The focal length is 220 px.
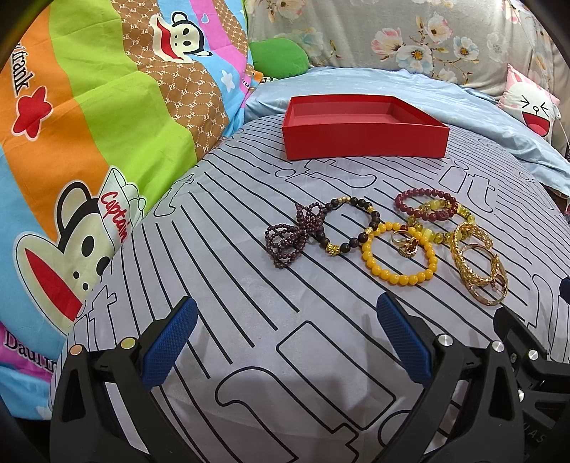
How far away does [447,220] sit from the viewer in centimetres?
17.4

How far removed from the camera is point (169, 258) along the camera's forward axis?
0.619 feet

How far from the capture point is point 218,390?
4.06 inches

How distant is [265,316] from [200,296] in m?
0.06

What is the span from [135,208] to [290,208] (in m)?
0.22

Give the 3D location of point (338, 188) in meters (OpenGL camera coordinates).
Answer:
(0.058, 0.046, -0.226)

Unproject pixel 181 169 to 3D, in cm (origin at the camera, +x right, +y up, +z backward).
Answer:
(-16.6, 10.1, -31.6)

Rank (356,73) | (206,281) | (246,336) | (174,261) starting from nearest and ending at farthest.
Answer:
(246,336) < (206,281) < (174,261) < (356,73)

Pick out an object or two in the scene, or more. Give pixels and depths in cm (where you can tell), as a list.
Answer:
- dark bead bracelet (351,224)
- open red box (363,139): 25.5 cm
- yellow bead bracelet (399,258)
- dark red bracelet (426,207)
- colourful cartoon quilt (89,125)
- purple bead string (285,237)

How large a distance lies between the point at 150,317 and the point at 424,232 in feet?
0.79

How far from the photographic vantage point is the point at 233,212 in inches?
8.79

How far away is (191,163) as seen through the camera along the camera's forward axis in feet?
1.11

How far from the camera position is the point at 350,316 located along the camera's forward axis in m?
0.13

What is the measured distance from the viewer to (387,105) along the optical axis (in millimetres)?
406

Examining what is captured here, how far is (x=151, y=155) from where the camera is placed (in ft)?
0.91

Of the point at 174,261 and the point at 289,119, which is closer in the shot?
the point at 174,261

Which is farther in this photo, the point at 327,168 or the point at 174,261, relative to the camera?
the point at 327,168

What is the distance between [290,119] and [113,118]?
0.30 metres
